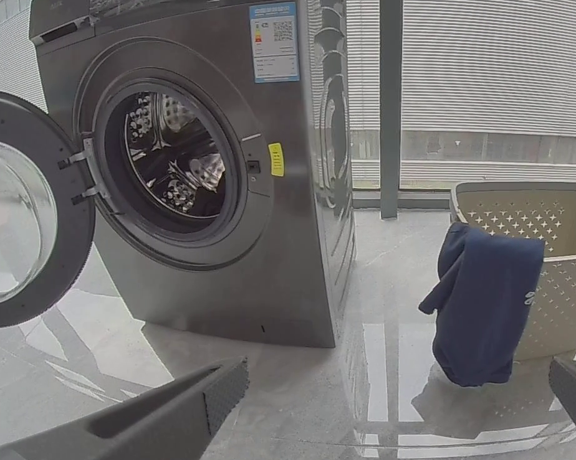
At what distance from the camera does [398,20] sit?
0.840 metres

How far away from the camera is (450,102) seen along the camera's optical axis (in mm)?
1061

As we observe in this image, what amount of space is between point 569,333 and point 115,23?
1070mm

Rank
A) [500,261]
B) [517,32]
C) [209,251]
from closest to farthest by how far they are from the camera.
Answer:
[500,261]
[209,251]
[517,32]

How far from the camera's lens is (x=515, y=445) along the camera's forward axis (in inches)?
17.65

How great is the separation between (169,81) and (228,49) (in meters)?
0.127

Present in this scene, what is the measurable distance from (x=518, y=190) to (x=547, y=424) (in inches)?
20.62

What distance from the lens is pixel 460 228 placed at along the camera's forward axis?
50.5cm

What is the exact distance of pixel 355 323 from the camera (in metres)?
0.816

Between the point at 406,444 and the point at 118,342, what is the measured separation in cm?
77.9

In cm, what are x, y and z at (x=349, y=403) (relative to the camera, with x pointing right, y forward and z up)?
(11.0, 63.4, -36.6)

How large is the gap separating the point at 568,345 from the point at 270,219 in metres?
0.715

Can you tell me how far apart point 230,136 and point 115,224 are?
39.2cm

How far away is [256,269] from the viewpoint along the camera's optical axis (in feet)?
2.162

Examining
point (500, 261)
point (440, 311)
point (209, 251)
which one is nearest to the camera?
point (500, 261)

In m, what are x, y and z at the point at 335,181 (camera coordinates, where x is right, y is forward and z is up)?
(0.098, 0.674, 0.102)

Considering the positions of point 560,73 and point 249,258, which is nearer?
point 249,258

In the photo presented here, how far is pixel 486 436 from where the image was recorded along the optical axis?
48.7cm

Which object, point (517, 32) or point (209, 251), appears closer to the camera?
point (209, 251)

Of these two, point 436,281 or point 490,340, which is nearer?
point 490,340

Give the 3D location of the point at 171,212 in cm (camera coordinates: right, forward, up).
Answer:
(-26.6, 74.8, 3.6)

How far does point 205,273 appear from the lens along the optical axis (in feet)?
2.338

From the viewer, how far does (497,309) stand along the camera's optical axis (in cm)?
44.9
